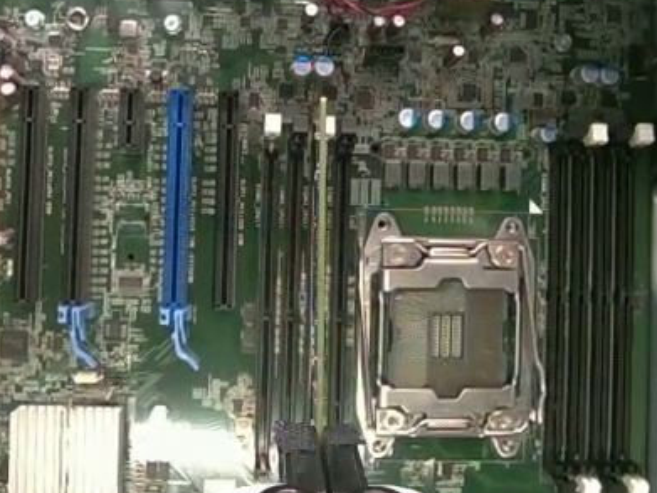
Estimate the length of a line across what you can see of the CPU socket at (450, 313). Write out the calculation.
Real size: about 8.2 cm
Endpoints: (450, 239), (450, 436)
Size in the image = 436 - 239 = 197 px
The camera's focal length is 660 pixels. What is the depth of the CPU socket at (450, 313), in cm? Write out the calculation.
Depth = focal length * real size / size in the image = 660 * 8.2 / 197 = 27.5 cm
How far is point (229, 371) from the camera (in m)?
0.28
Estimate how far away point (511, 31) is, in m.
0.29
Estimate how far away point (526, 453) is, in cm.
28.2
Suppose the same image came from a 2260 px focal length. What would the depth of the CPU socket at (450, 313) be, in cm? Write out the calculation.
Depth = focal length * real size / size in the image = 2260 * 8.2 / 197 = 94.1 cm
